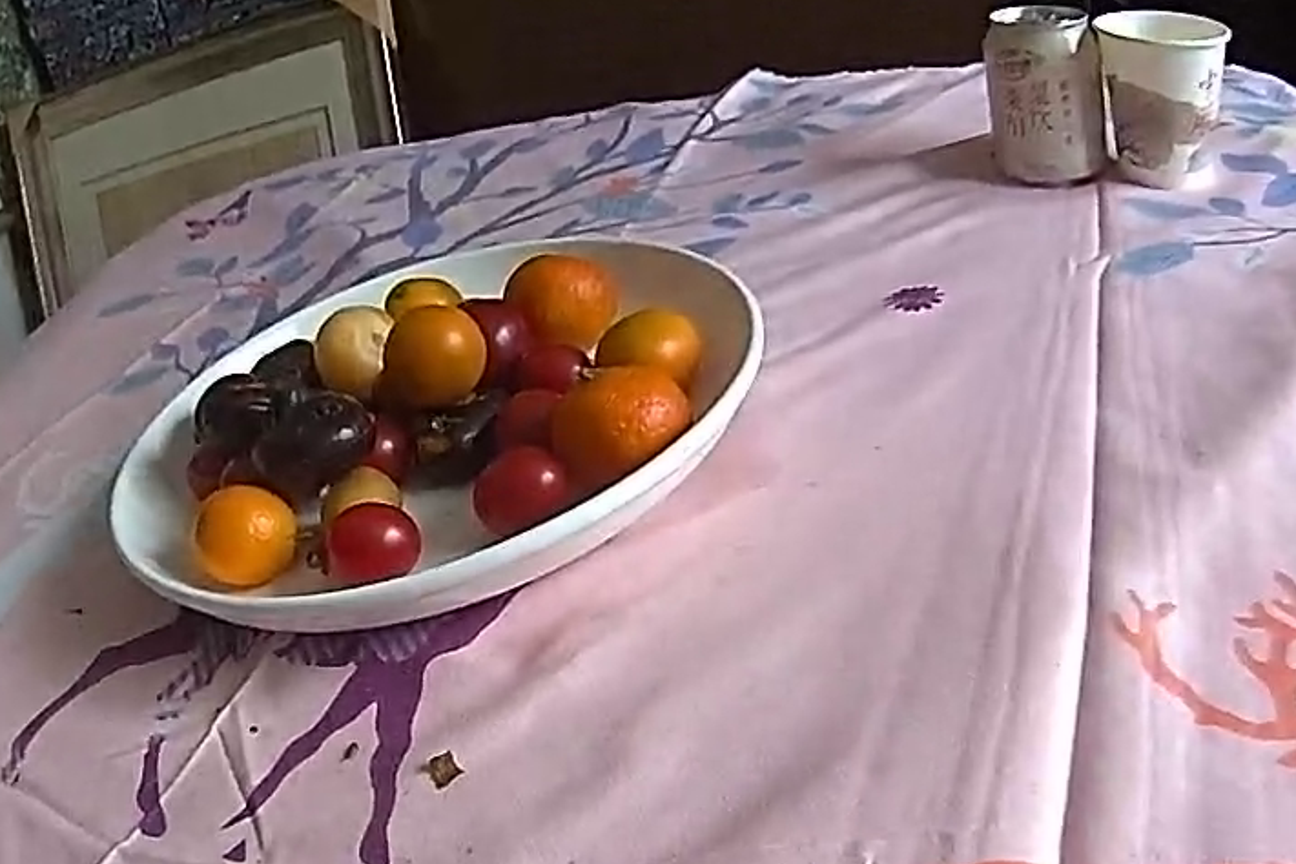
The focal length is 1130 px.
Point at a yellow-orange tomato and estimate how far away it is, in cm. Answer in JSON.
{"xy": [248, 533], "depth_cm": 37.1}
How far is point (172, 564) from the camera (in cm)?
39.8
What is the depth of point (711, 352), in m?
0.41
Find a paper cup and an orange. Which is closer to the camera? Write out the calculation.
Paper cup: pixel (1160, 55), depth: about 45.4 cm
Orange: pixel (622, 411), depth: about 35.5 cm
Compare the depths: 35.5 < 45.4
Answer: orange
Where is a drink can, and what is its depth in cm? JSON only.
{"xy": [1038, 48], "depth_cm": 49.3}
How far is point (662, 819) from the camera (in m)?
0.28
